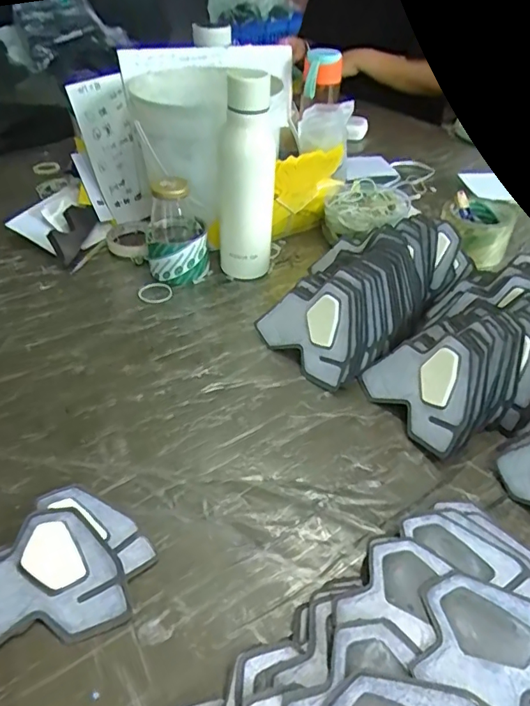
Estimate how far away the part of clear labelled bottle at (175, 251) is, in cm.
68.4
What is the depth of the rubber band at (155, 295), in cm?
66.2
